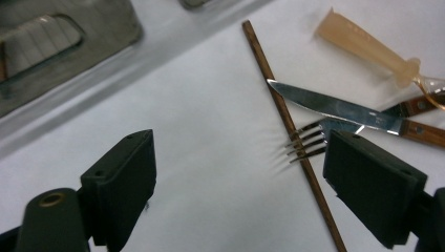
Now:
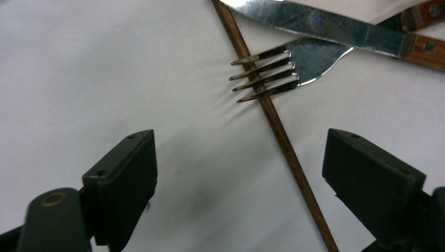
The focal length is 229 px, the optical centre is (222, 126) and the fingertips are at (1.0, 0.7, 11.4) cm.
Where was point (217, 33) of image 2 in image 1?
[272, 111]
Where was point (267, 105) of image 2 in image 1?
[305, 163]
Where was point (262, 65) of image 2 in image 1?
[303, 135]
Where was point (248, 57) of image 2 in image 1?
[294, 130]
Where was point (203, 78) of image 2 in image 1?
[260, 141]
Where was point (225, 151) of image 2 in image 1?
[273, 195]
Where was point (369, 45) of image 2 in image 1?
[377, 125]
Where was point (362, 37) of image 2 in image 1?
[371, 119]
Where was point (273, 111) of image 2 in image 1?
[310, 168]
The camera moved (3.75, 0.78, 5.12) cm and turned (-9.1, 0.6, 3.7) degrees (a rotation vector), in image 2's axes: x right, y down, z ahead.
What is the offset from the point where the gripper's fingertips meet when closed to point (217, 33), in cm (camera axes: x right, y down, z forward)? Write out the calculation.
In image 1: (272, 111)
Lens distortion: small
With the camera's turn undone = (272, 111) rotated by (9.1, -0.6, -3.7) degrees = (268, 71)
Shift in x = 268 - 217 = 51 px
Pixels from centre = 268 - 222 = 46 px
Depth = (focal length * move right - pixels from centre * move ahead) / shift = (229 * 3.75 - 46 * 5.12) / 51 = (858.75 - 235.52) / 51 = 623.23 / 51 = 12.2 cm
Right of the camera = (x - centre x) * depth / focal length = (217 - 222) * 12.2 / 229 = -0.3 cm
Down from the camera = (y - centre y) * depth / focal length = (33 - 126) * 12.2 / 229 = -5.0 cm
Offset = (right, down, depth) - fingertips = (-0.3, -5.0, 12.2) - (1.0, 0.7, 11.4) = (-1.3, -5.7, 0.8) cm
If I closed now, would that point be between the fingertips? no
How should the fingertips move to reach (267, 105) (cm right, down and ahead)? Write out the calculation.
In image 1: (305, 163)
Lens distortion: small
With the camera's turn undone = (305, 163) rotated by (9.1, -0.6, -3.7) degrees = (302, 121)
Shift in x = 302 - 267 = 35 px
Pixels from centre = 302 - 222 = 80 px
Depth = (focal length * move right - pixels from centre * move ahead) / shift = (229 * 3.75 - 80 * 5.12) / 35 = (858.75 - 409.6) / 35 = 449.15 / 35 = 12.8 cm
Right of the camera = (x - centre x) * depth / focal length = (267 - 222) * 12.8 / 229 = 2.5 cm
Down from the camera = (y - centre y) * depth / focal length = (105 - 126) * 12.8 / 229 = -1.2 cm
Offset = (right, down, depth) - fingertips = (2.5, -1.2, 12.8) - (1.0, 0.7, 11.4) = (1.5, -1.9, 1.4) cm
If I closed now, would that point be between the fingertips? no
